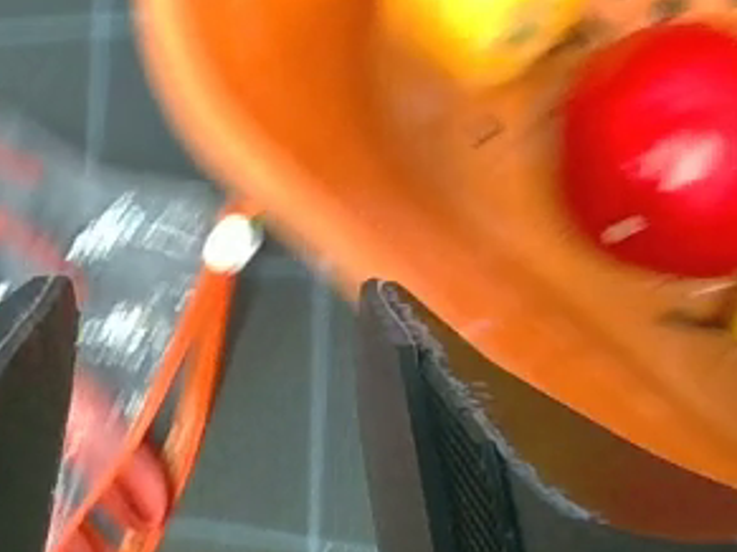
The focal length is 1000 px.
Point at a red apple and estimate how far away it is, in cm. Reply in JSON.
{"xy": [690, 130], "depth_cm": 25.9}
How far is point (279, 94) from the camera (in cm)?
27.3
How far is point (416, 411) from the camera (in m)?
0.10
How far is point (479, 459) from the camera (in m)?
0.08
